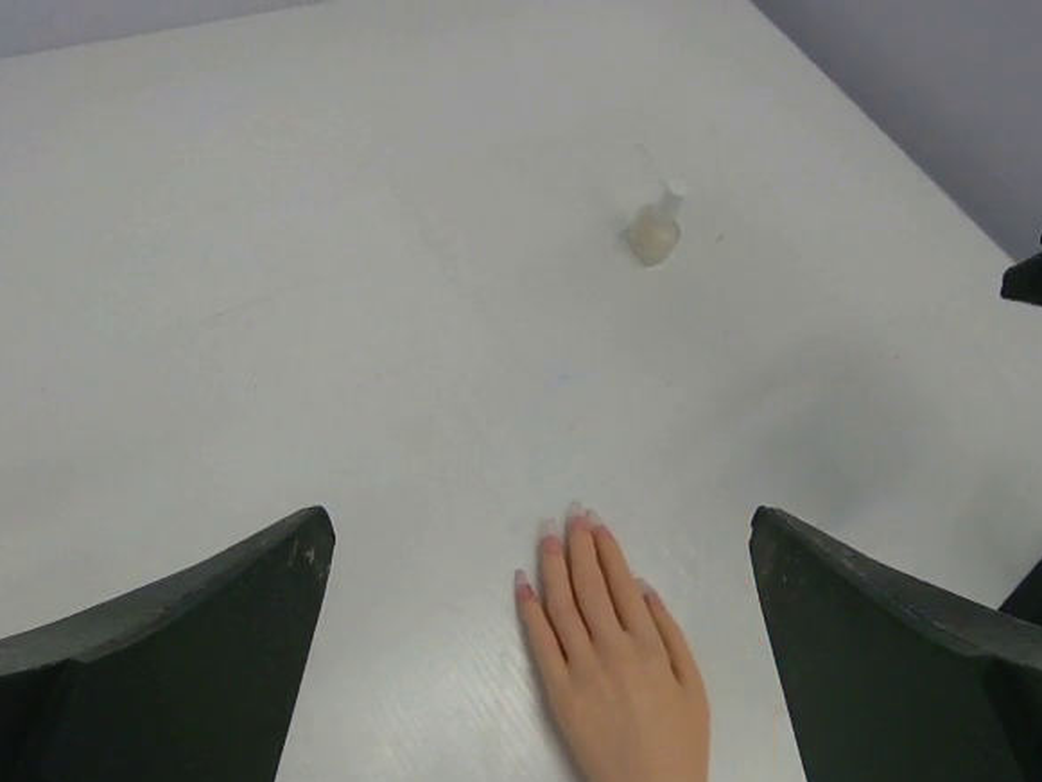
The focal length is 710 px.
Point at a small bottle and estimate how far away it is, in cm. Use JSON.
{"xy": [653, 234], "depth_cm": 55.8}
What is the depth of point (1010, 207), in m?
0.704
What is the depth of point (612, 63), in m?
0.649
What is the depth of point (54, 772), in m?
0.067
